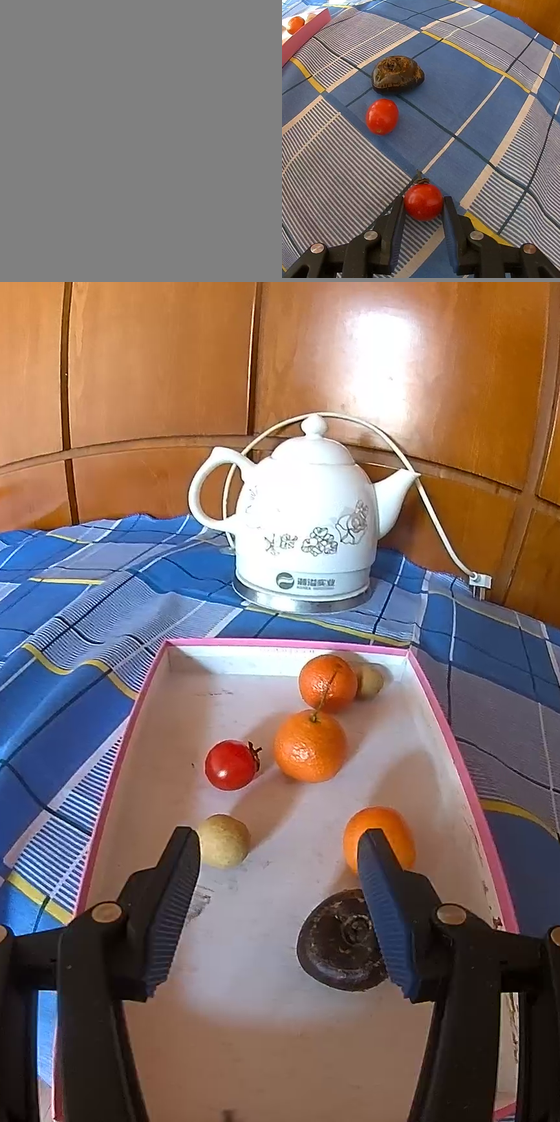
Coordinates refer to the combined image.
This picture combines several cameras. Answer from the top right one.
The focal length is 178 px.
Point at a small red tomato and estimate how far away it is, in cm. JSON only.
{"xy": [423, 202], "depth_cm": 10.7}
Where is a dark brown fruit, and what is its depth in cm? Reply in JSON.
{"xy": [398, 75], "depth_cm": 14.5}
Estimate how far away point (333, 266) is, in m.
0.061
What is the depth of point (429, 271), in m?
0.106
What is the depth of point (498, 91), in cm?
17.0
